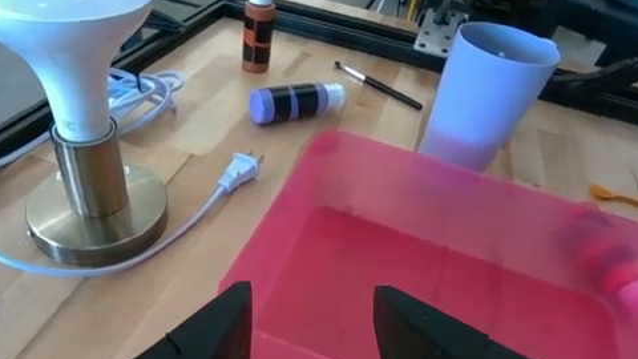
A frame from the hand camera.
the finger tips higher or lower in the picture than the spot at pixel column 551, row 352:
higher
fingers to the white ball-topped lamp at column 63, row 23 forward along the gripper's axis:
108 millimeters
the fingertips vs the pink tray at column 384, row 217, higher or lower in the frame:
lower
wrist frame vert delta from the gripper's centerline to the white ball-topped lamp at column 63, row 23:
75 millimeters up
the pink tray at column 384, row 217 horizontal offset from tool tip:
77 millimeters right
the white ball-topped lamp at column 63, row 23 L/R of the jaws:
left
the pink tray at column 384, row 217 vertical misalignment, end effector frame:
57 millimeters down
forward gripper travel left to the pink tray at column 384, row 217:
233 millimeters
